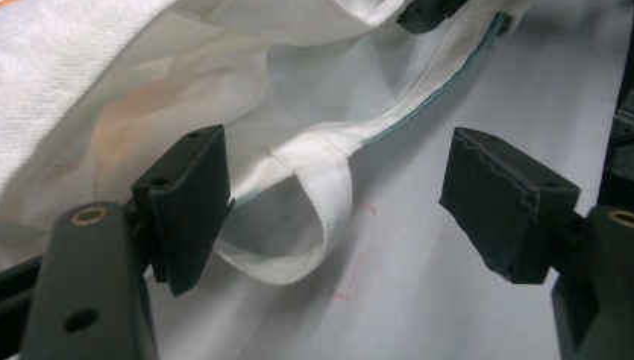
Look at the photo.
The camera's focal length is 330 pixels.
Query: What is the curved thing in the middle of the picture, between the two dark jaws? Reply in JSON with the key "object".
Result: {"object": "white fabric loop"}
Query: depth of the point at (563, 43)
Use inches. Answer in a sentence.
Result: The z-distance from the camera to the point at (563, 43) is 9.1 inches.
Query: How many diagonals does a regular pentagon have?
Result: Five diagonals
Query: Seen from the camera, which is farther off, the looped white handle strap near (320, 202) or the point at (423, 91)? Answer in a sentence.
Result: Ranking the looped white handle strap near (320, 202) and the point at (423, 91) by depth, the farther comes out as the point at (423, 91).
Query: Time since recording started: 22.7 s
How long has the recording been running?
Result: 22.7 seconds
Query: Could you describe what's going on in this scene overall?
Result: Two dark gripper jaws are held open on either side of a white fabric loop. The loop is attached to a pale cloth item with a greenish edge, which rests on a light grey surface marked with a few faint red lines.
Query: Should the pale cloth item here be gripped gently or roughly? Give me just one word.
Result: Gently
